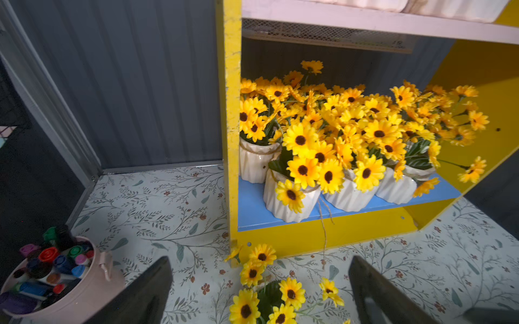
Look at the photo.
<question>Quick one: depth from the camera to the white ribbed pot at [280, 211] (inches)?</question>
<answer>11.3in</answer>
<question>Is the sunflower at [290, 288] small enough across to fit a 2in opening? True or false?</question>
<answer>True</answer>
